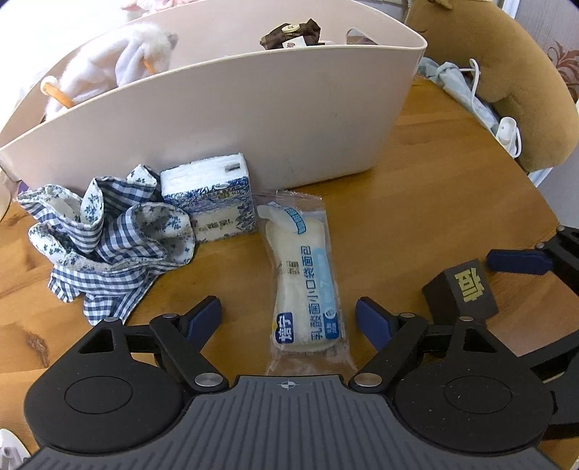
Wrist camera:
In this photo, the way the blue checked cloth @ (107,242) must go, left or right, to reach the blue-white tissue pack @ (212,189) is right.
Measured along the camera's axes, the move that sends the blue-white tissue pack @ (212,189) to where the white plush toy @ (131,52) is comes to 6 cm left, 9 cm up and 1 cm back.
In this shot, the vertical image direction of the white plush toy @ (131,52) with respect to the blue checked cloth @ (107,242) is up.
